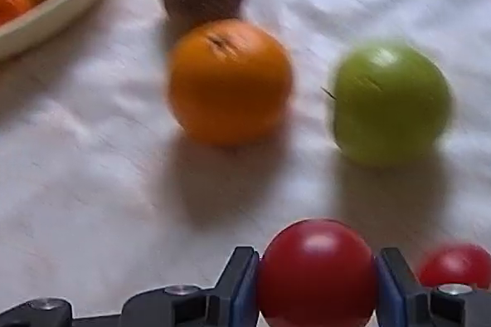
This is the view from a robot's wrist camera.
For a 70 mm opening, is the green apple at pixel column 389, row 95 narrow enough? Return a boolean.
true
Farther one, the red tomato at pixel column 315, row 278 or the green apple at pixel column 389, row 95?
the green apple
Estimate the real-world distance between the green apple at pixel column 389, row 95 and the red tomato at pixel column 315, row 278.
132 mm
